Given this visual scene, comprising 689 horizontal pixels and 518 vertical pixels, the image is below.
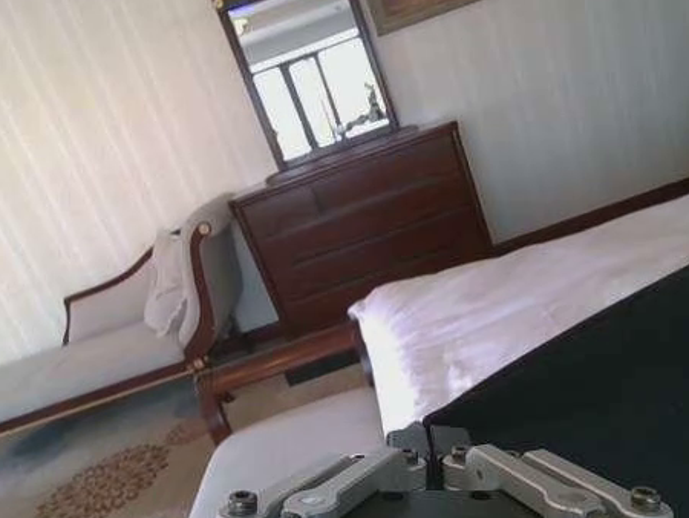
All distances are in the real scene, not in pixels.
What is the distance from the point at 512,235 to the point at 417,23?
129.6cm

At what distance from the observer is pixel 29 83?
3.359 m

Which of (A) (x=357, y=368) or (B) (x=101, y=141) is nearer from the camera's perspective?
(A) (x=357, y=368)

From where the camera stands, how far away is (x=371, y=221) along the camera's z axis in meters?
3.047

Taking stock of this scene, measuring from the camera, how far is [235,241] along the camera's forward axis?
346.1cm

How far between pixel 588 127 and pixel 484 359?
278.9 centimetres

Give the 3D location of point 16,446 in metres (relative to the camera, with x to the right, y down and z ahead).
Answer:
(-1.825, 1.049, 3.426)

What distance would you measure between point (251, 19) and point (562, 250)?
94.74 inches

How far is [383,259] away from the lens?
10.138ft

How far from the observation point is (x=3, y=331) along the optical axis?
3668mm

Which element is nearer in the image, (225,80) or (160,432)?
(160,432)

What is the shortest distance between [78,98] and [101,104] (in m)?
0.119

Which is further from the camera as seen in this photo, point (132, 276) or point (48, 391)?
point (132, 276)

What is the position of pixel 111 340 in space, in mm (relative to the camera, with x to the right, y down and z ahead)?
(-1231, 438, 3269)

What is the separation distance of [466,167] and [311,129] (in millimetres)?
903

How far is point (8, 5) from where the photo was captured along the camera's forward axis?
3.271 meters

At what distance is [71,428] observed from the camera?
340.5 centimetres

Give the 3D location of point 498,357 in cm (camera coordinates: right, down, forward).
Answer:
(26.9, 17.3, 103.1)

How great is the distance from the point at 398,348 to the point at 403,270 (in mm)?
1852

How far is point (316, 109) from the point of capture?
3.354 m

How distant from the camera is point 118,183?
348.1cm
